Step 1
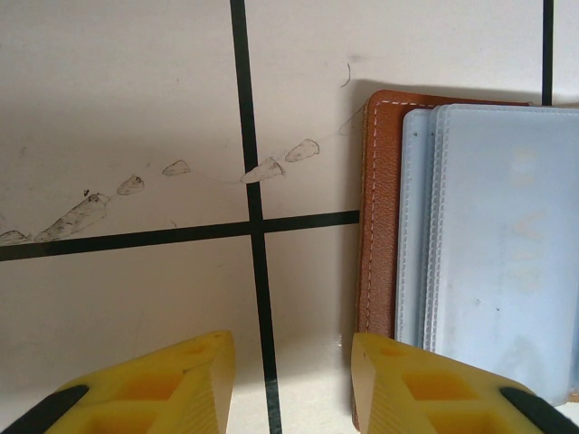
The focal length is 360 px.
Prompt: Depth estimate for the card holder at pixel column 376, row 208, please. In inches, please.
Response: 4.1 inches.

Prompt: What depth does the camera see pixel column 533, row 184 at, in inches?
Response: 4.2 inches.

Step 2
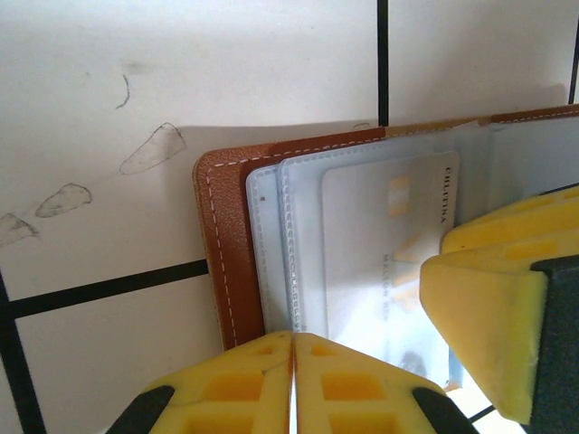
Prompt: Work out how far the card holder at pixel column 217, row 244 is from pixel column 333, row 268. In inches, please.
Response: 1.3 inches.

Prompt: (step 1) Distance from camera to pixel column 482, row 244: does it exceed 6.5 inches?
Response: No.

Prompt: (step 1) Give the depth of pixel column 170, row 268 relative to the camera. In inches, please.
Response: 4.0 inches.

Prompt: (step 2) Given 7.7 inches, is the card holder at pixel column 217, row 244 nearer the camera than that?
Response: Yes.

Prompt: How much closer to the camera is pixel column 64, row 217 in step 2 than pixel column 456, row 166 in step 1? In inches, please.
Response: 1.1 inches.

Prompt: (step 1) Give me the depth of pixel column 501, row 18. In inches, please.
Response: 4.4 inches.

